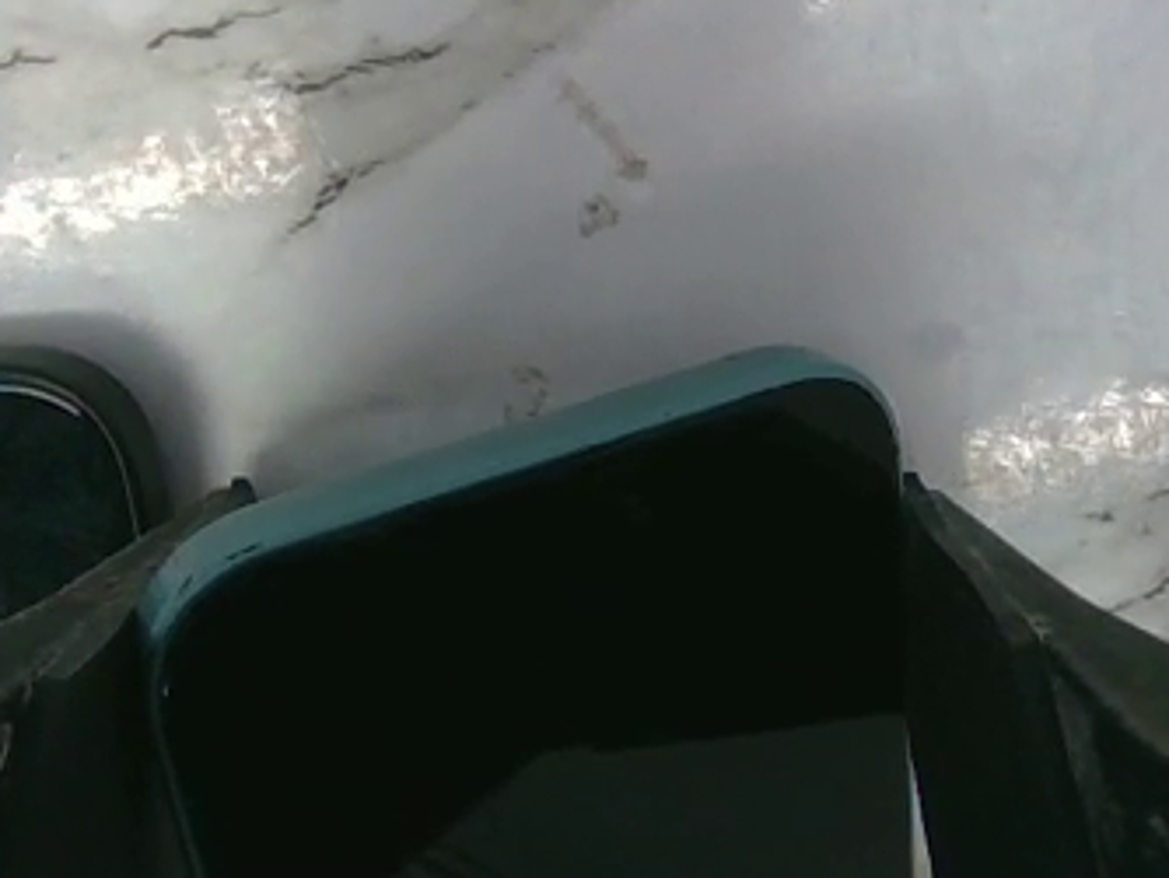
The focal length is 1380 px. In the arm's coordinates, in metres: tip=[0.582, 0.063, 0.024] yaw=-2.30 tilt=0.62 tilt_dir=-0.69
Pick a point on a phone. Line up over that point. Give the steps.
Phone: at (533, 701)
Going straight down, the gripper lands at: (576, 521)
Offset right in the picture ≈ -0.003 m
Offset up in the picture ≈ -0.008 m
Picture right, in the arm's axes = (cos(yaw), sin(yaw)) = (cos(-2.30), sin(-2.30)) = (-0.666, -0.746)
Picture up, in the arm's axes = (-sin(yaw), cos(yaw)) = (0.746, -0.666)
Move = offset right × picture right + offset up × picture up = -0.003 × (-0.666, -0.746) + (-0.008) × (0.746, -0.666) = (-0.004, 0.008) m
Goal = tip + move = (0.582, 0.063) + (-0.004, 0.008) = (0.578, 0.071) m
Length of the move = √((-0.004)² + 0.008²) = 0.009 m
Lined up before moving (within 0.02 m)? 0.009 < 0.02, so yes
